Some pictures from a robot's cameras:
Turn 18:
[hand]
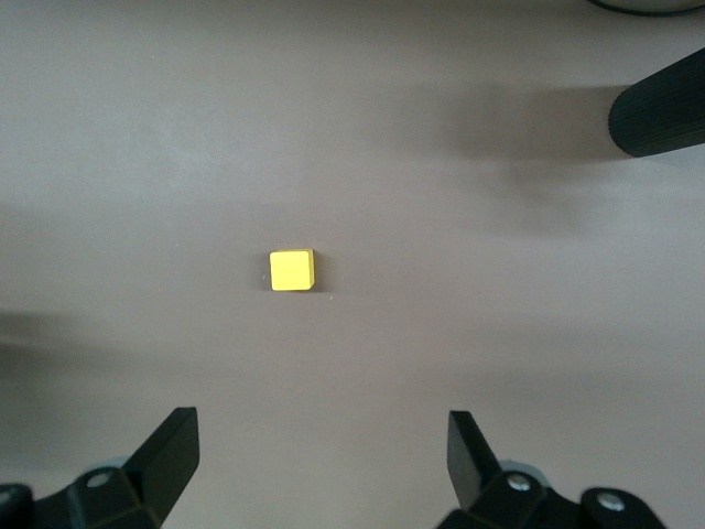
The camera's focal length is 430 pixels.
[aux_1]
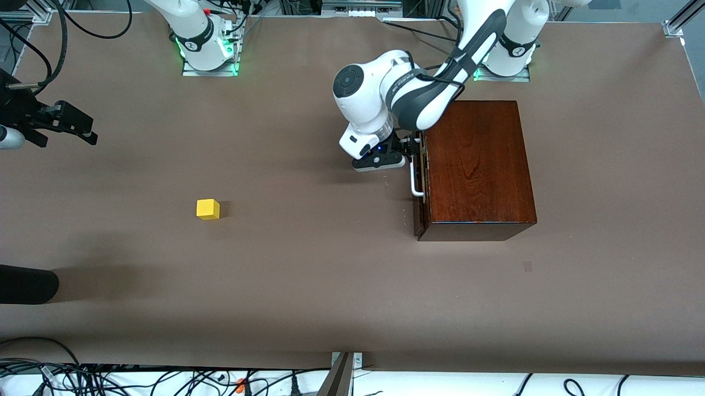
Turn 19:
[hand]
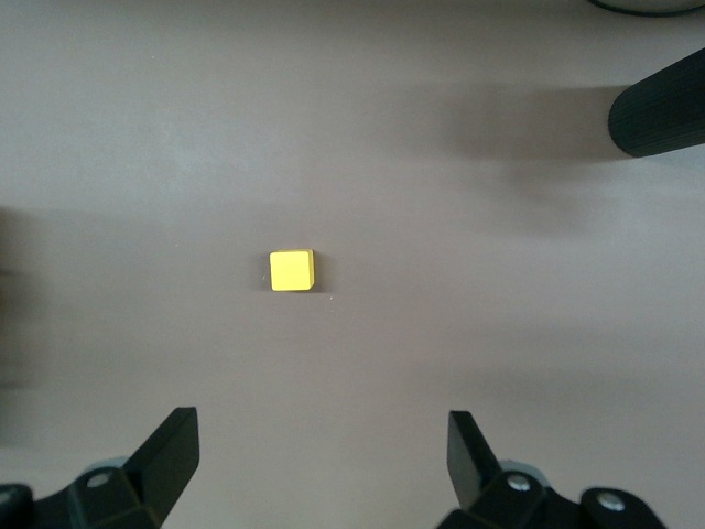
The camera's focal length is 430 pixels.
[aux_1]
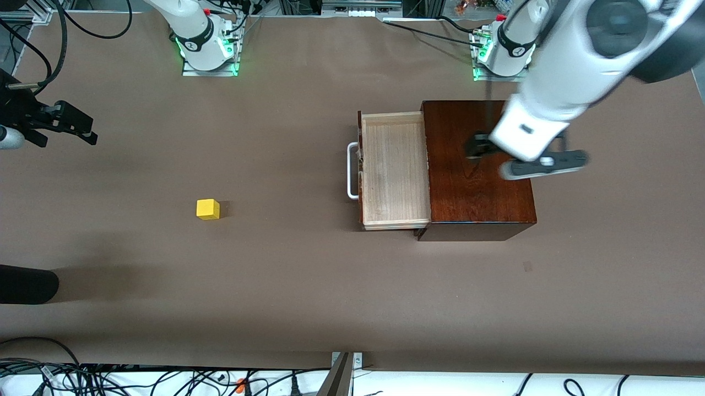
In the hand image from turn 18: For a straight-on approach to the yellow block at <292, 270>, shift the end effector 2.6 inches left and 0.4 inches up.
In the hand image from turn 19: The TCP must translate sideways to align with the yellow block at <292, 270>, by 2.6 inches left.
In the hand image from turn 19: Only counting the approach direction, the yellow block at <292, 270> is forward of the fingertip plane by 15.1 inches.
